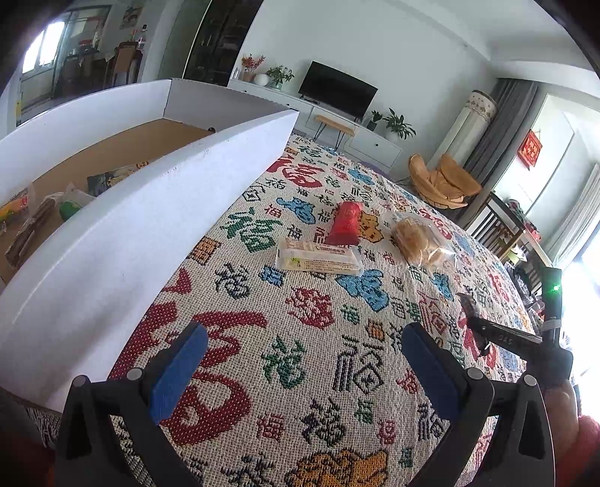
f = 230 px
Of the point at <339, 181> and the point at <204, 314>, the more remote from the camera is the point at <339, 181>.
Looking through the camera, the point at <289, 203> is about 12.6 in away.
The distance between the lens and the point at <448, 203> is 68.0 in.
